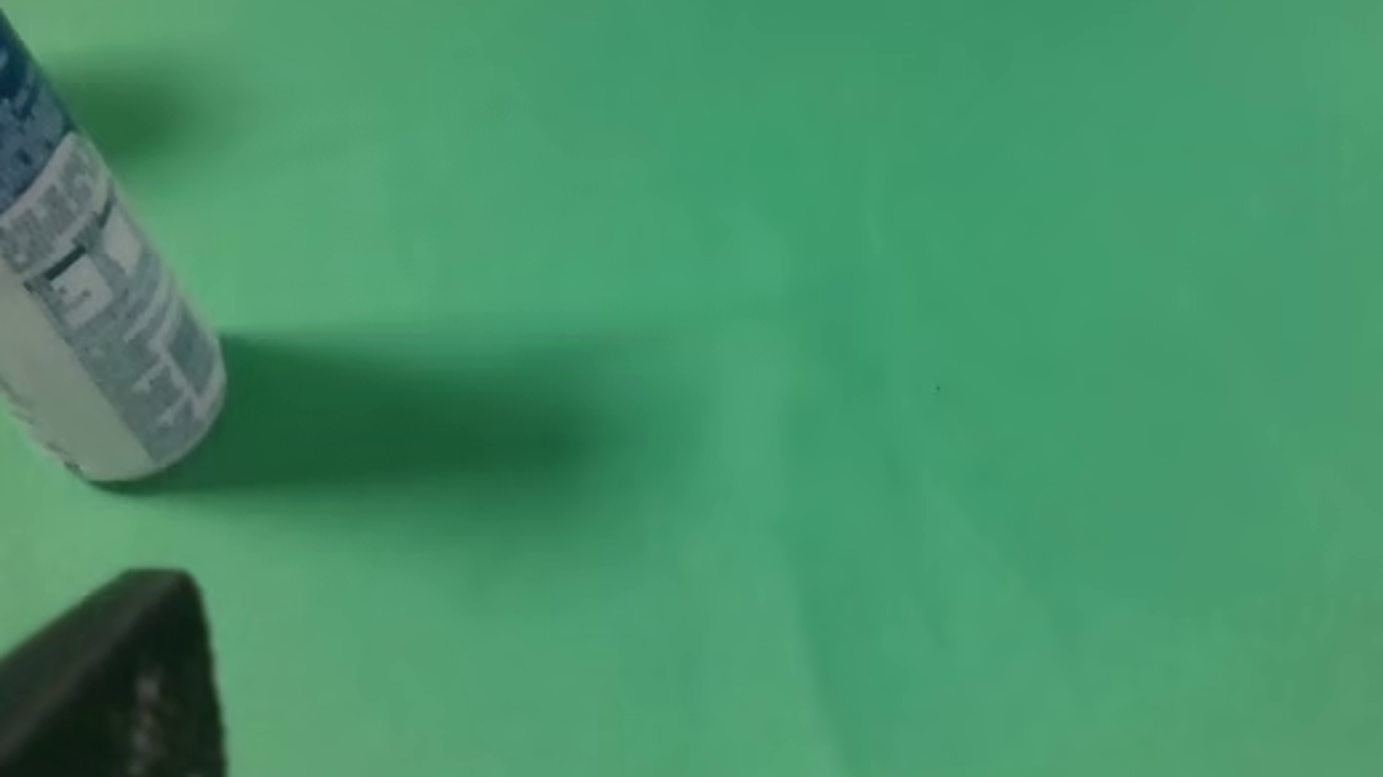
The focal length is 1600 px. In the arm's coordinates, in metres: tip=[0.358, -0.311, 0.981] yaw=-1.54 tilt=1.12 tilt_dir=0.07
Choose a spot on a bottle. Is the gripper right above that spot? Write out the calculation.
Bottle: pixel (36, 252)
Where the gripper would land: below the picture
Error right in the picture: about -0.172 m
Error up in the picture: about 0.170 m
Picture right, in the arm's axes = (cos(yaw), sin(yaw)) = (cos(-1.54), sin(-1.54)) = (0.031, -1.000)
Picture up, in the arm's axes = (-sin(yaw), cos(yaw)) = (1.000, 0.031)
Move = error right * picture right + error up * picture up = -0.172 * (0.031, -1.000) + 0.170 * (1.000, 0.031) = (0.165, 0.177) m
New position = tip + move = (0.358, -0.311) + (0.165, 0.177) = (0.523, -0.134) m
Length of the move = sqrt(0.165^2 + 0.177^2) = 0.242 m
Lined up (within 0.02 m)? 0.242 >= 0.02, so no
